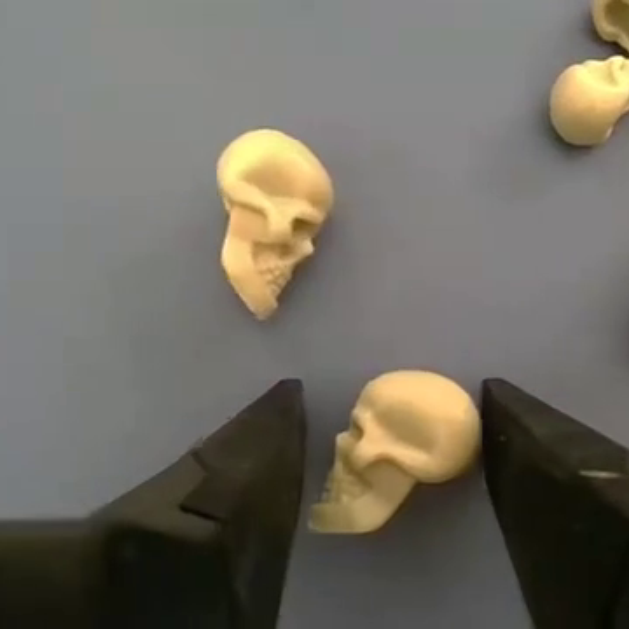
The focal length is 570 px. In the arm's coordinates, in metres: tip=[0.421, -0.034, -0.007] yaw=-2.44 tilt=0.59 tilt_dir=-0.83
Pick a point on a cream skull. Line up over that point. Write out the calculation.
Cream skull: pixel (395, 444)
Spot straight below the gripper: (393, 408)
Gap right in the image ≈ -0.001 m
Gap up in the image ≈ -0.007 m
Image right, in the arm's axes = (cos(yaw), sin(yaw)) = (cos(-2.44), sin(-2.44)) = (-0.764, -0.645)
Image up, in the arm's axes = (-sin(yaw), cos(yaw)) = (0.645, -0.764)
Move = gap right × image right + gap up × image up = -0.001 × (-0.764, -0.645) + (-0.007) × (0.645, -0.764) = (-0.004, 0.006) m
Goal = tip + move = (0.421, -0.034) + (-0.004, 0.006) = (0.417, -0.028) m
Distance to move = √((-0.004)² + 0.006²) = 0.007 m
Lined up before moving (within 0.02 m)? 0.007 < 0.02, so yes
